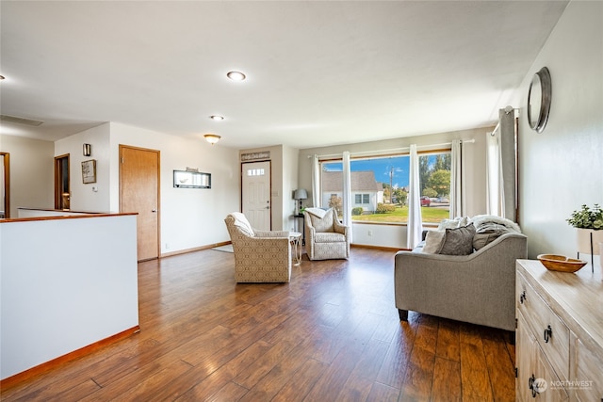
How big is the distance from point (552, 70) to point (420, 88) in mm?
1139

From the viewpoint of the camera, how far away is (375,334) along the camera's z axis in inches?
83.0

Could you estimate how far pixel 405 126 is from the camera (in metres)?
4.43

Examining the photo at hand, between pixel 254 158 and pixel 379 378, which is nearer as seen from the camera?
pixel 379 378

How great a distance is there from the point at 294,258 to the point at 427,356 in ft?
10.5

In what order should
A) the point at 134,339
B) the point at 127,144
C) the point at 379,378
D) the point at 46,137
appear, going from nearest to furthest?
1. the point at 379,378
2. the point at 134,339
3. the point at 127,144
4. the point at 46,137

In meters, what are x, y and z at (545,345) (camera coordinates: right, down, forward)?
(0.89, 0.53, 0.94)

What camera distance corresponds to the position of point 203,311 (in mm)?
2555

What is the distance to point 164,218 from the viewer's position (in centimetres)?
489

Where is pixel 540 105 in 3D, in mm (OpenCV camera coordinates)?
(1919, -765, 2084)

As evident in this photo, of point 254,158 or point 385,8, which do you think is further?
point 254,158

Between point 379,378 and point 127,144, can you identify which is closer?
point 379,378

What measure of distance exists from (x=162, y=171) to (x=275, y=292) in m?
3.35

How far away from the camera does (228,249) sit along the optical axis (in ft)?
18.5

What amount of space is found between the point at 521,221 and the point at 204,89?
363cm

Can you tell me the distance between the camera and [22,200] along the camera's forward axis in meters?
5.14

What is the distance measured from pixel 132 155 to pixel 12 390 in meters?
3.63

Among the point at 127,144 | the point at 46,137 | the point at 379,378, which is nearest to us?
the point at 379,378

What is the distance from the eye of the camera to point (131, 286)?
2.17 meters

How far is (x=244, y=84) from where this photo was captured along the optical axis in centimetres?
274

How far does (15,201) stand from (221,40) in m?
5.98

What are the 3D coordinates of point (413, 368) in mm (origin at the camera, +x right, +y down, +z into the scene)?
(726, 1091, 1687)

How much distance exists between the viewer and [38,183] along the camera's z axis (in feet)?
17.4
